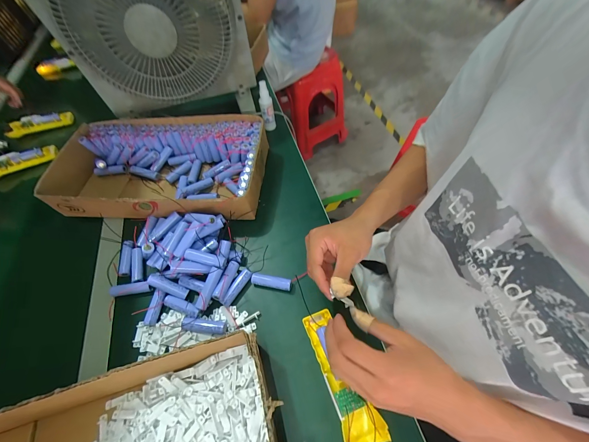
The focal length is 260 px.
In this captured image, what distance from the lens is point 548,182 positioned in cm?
19.4

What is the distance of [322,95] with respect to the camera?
66.20 inches

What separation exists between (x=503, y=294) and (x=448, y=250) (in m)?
0.07

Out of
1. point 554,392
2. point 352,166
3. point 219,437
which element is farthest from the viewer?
point 352,166

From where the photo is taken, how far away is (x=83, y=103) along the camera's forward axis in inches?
42.51

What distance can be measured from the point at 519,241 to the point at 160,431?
0.45 meters

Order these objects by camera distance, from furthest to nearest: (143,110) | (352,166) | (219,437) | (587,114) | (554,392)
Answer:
(352,166), (143,110), (219,437), (554,392), (587,114)

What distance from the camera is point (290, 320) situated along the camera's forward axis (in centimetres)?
39.6

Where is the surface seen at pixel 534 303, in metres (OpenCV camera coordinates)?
(0.204, 0.070, 0.217)

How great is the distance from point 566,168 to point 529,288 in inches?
4.07

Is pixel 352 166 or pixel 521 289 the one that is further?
pixel 352 166

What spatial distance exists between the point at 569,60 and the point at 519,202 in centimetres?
11.0

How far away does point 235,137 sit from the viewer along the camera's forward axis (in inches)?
20.91

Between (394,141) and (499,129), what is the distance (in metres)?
1.59

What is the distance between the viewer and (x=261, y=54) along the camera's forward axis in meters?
0.85

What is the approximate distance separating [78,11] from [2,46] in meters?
0.95

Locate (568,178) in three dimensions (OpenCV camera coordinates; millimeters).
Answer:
(196, -30, 183)

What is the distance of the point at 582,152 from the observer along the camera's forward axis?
0.583 ft

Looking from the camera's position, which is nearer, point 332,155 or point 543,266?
point 543,266

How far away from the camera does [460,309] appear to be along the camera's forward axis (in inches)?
11.12

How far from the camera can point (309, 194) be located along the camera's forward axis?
1.803ft

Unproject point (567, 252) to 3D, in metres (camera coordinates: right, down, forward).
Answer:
(0.201, 0.023, 0.188)

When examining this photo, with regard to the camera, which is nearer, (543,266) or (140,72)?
(543,266)
